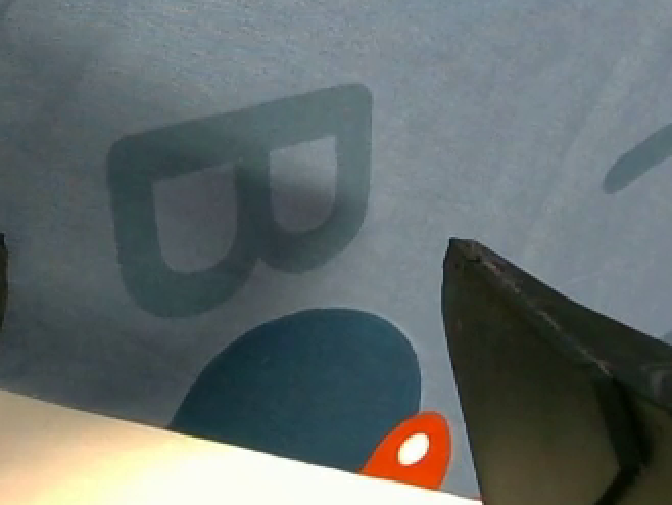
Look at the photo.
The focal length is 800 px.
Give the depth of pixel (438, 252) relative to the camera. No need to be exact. Maybe 20 centimetres.
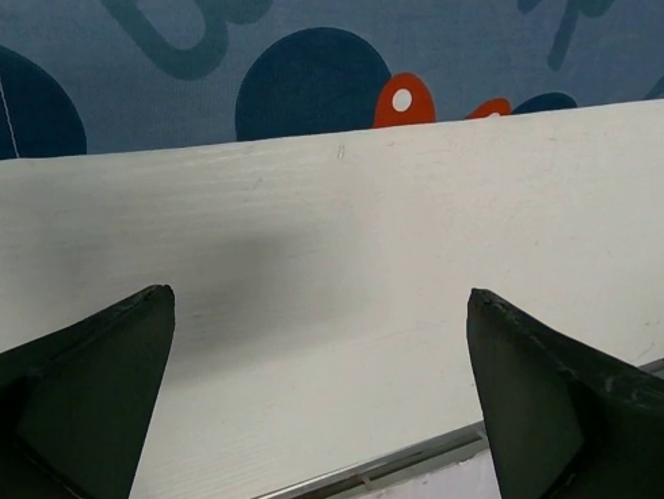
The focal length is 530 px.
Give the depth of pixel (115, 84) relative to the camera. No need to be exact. Maybe 19 centimetres.
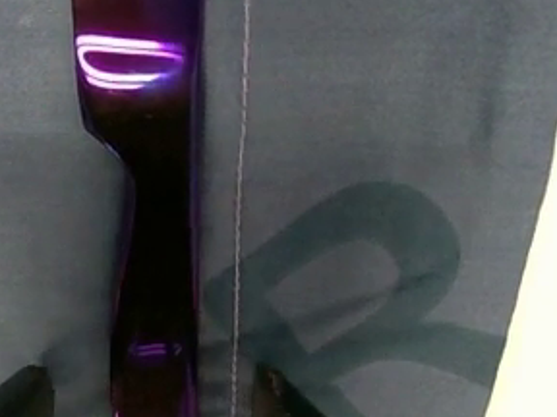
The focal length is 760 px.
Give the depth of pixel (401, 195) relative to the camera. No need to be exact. Maybe 14 centimetres.
